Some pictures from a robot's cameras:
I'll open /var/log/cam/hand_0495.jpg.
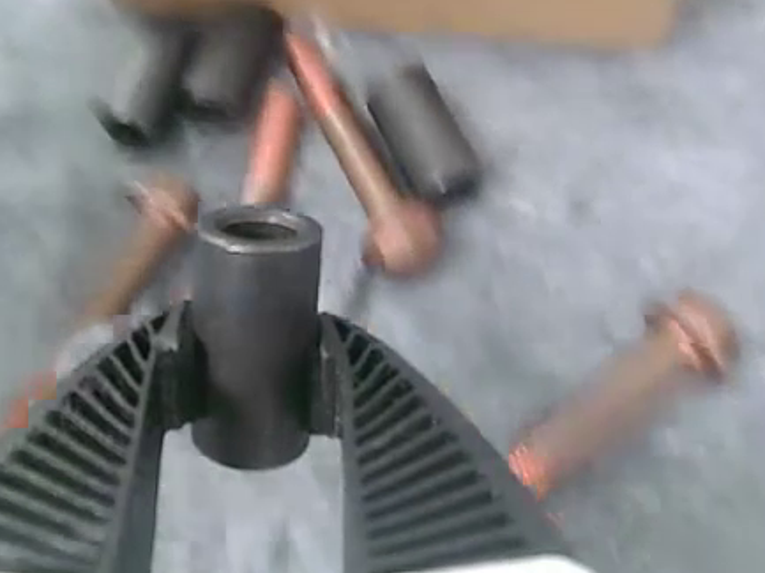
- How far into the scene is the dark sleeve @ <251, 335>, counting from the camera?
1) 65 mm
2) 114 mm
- 2
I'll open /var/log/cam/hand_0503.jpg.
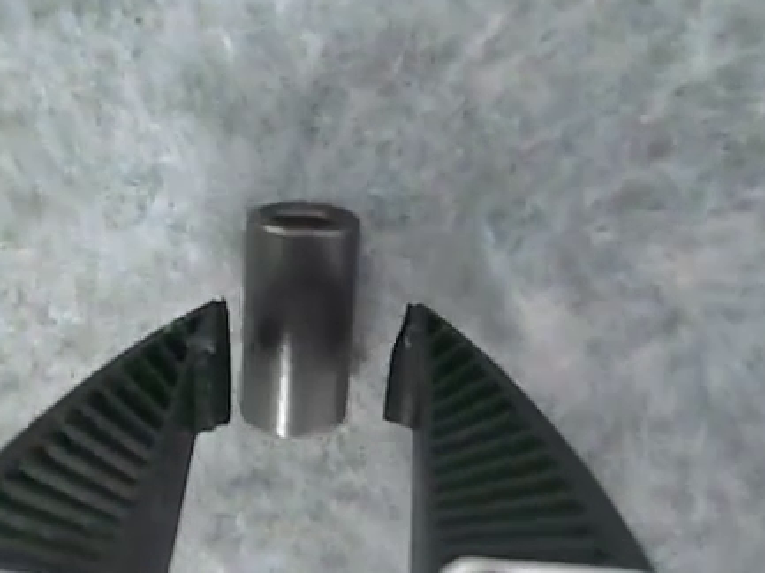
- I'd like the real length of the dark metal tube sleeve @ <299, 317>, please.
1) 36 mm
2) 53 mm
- 1
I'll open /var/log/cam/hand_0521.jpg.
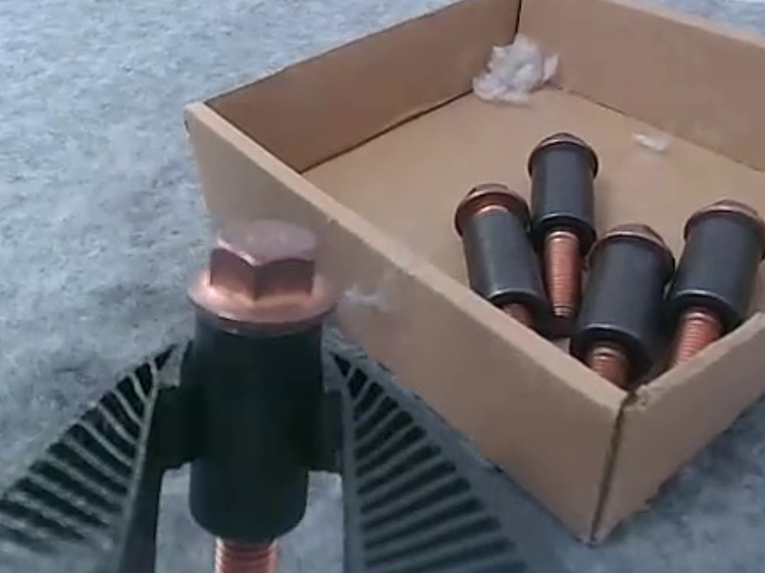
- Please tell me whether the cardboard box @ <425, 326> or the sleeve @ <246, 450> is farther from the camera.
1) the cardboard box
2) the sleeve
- 1
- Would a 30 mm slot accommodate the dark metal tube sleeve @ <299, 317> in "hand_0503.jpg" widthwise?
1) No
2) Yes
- 2
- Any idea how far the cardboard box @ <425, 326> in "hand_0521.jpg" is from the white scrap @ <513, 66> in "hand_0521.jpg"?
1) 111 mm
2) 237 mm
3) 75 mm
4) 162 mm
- 4
